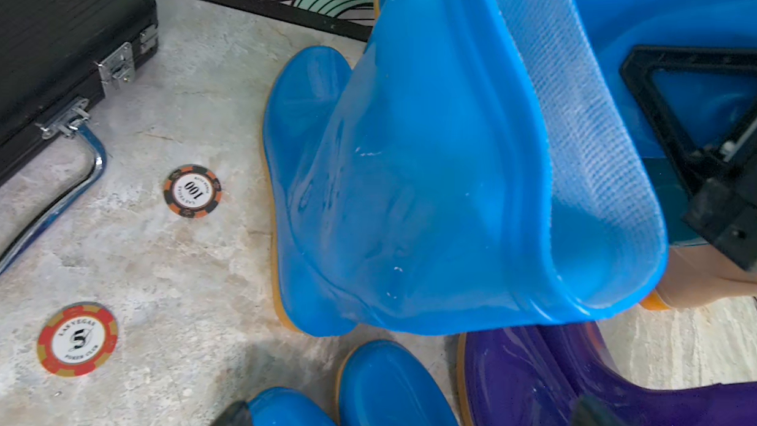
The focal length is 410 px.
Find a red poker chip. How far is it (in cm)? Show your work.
Position in the image: (79, 333)
Edge pixels: (59, 312), (95, 368)
Apparent span = √((95 − 59)² + (368 − 312)²) = 67 px
True span ≈ 4.0 cm
Depth = focal length × true span ÷ apparent span = 410 × 4.0 ÷ 67 = 24.5 cm
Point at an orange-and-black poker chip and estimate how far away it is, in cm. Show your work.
Position in the image: (190, 186)
Edge pixels: (177, 168), (207, 213)
Apparent span = √((207 − 177)² + (213 − 168)²) = 54 px
True span ≈ 4.1 cm
Depth = focal length × true span ÷ apparent span = 410 × 4.1 ÷ 54 = 31.1 cm
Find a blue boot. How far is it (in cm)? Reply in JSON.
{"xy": [484, 124], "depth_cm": 12.5}
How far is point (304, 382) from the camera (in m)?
0.310
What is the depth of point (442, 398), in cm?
31.4
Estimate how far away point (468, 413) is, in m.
0.342
